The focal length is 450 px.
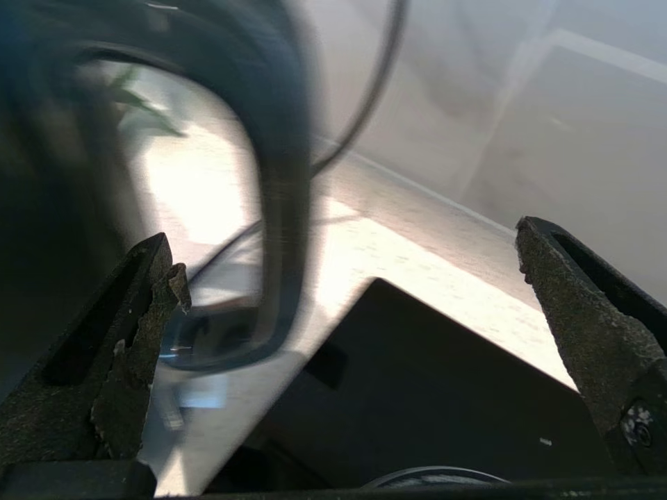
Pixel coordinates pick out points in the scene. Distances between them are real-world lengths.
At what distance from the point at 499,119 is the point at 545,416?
0.607ft

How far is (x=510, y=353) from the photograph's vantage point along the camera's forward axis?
0.31 meters

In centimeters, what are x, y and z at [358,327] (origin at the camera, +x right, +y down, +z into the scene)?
(1.6, 5.2, 30.1)

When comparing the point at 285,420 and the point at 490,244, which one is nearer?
the point at 285,420

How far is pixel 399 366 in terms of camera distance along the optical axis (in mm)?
286

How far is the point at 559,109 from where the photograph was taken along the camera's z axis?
0.27m

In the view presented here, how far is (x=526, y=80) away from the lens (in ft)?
0.87

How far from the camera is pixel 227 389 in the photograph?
0.26 m

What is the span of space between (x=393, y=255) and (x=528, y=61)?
6.20 inches

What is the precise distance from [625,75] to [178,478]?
309mm

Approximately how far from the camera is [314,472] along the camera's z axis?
23.3 centimetres

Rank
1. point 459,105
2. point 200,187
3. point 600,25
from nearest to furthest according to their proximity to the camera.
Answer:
point 600,25
point 459,105
point 200,187

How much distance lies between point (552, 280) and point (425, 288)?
223 millimetres

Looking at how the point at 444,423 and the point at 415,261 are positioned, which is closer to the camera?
the point at 444,423

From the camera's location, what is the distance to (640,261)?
0.959 ft

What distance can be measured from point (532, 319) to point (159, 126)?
36.2cm

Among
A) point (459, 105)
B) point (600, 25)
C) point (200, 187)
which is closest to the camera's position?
point (600, 25)

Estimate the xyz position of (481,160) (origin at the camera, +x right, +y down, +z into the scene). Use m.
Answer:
(0.099, -0.060, 0.308)

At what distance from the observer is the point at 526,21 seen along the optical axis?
247 millimetres

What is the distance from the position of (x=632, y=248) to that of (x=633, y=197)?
37 millimetres

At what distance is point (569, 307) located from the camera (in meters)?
0.10

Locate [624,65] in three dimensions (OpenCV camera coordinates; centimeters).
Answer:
(14.9, -9.5, 23.7)
